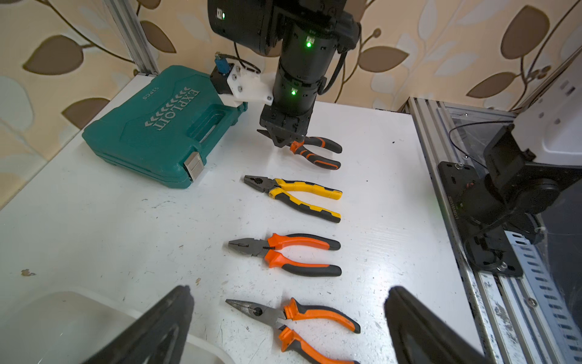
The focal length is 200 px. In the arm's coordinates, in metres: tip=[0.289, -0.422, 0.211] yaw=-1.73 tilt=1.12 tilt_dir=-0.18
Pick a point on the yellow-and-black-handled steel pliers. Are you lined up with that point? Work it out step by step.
Yellow-and-black-handled steel pliers: at (277, 186)
Where the gripper would land if it went straight down: (284, 325)
Error right in the image ≈ -0.014 m
Error up in the image ≈ 0.184 m
Image right, in the arm's axes = (cos(yaw), sin(yaw)) = (cos(-1.73), sin(-1.73)) = (-0.159, -0.987)
Image up, in the arm's axes = (-sin(yaw), cos(yaw)) = (0.987, -0.159)
Move = error right * image right + error up * image up = -0.014 * (-0.159, -0.987) + 0.184 * (0.987, -0.159) = (0.184, -0.015) m
New position = tip + move = (0.289, -0.422) + (0.184, -0.015) = (0.473, -0.437) m
Distance to move = sqrt(0.184^2 + (-0.015)^2) = 0.185 m
Lined up (within 0.02 m)? 0.185 >= 0.02, so no
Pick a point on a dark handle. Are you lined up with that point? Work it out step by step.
Dark handle: at (312, 140)
Where the gripper would land if it went straight down: (284, 325)
Error right in the image ≈ 0.050 m
Error up in the image ≈ 0.281 m
Image right, in the arm's axes = (cos(yaw), sin(yaw)) = (cos(-1.73), sin(-1.73)) = (-0.159, -0.987)
Image up, in the arm's axes = (-sin(yaw), cos(yaw)) = (0.987, -0.159)
Move = error right * image right + error up * image up = 0.050 * (-0.159, -0.987) + 0.281 * (0.987, -0.159) = (0.269, -0.094) m
New position = tip + move = (0.289, -0.422) + (0.269, -0.094) = (0.558, -0.516) m
Distance to move = sqrt(0.269^2 + (-0.094)^2) = 0.285 m
Lined up (within 0.02 m)? 0.285 >= 0.02, so no
